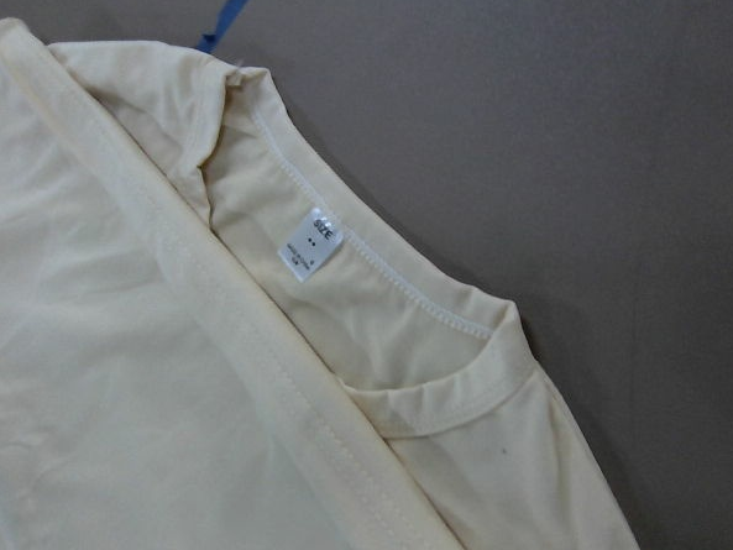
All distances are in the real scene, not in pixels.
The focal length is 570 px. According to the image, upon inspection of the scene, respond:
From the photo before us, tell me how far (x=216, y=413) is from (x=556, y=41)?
0.660 ft

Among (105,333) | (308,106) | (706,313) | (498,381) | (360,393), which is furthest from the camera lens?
(105,333)

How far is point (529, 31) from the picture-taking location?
0.654ft

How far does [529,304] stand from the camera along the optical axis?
0.194 m

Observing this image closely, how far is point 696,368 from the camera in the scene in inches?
6.70

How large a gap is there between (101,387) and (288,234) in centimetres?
13.4

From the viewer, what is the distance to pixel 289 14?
246 mm

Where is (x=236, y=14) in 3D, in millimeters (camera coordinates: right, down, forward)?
(-59, -118, 261)

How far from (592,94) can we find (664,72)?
22 millimetres

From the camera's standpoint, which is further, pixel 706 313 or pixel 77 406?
pixel 77 406

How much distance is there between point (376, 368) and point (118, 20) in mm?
230

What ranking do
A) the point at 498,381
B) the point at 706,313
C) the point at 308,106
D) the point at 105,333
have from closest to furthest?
the point at 706,313 < the point at 498,381 < the point at 308,106 < the point at 105,333

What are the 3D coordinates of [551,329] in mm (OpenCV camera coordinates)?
(62, 18, 191)

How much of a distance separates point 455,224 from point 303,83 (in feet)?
0.300

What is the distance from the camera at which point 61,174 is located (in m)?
0.310

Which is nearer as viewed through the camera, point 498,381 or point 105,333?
point 498,381

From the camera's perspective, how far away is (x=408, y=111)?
8.57 inches

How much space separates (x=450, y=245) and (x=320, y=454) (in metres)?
0.091

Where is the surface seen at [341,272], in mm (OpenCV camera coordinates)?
(-10, -1, 227)

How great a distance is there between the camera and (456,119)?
20.9 centimetres

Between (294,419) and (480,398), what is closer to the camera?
(480,398)

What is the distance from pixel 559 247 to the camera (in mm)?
191

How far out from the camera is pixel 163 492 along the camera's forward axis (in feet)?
0.851
